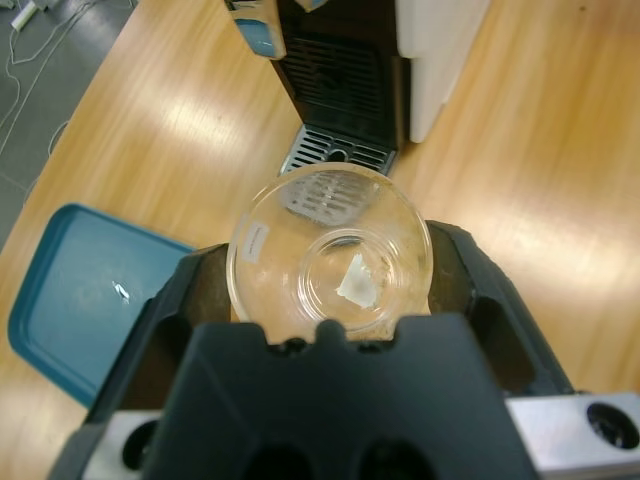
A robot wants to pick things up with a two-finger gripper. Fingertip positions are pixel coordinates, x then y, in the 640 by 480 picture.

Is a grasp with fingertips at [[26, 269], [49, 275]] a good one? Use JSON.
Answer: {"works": true}

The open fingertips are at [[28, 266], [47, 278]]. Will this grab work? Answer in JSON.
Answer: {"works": true}

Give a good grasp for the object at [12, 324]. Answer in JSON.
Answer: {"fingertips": [[106, 232], [117, 205]]}

